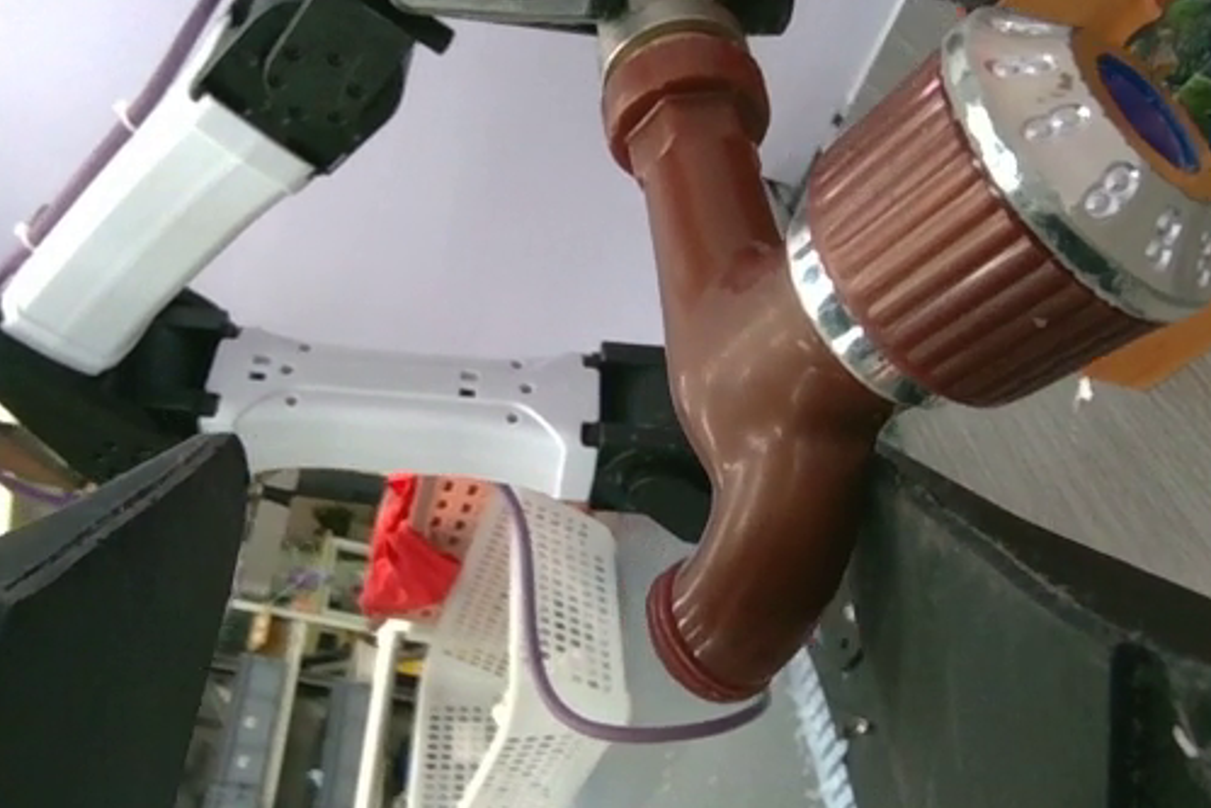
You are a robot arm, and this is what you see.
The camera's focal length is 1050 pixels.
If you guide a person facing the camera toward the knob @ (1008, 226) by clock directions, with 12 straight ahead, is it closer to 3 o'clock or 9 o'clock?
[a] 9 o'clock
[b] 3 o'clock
[a] 9 o'clock

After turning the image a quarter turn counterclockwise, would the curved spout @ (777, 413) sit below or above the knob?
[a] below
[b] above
[a] below

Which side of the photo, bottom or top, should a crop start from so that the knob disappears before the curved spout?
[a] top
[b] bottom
[a] top

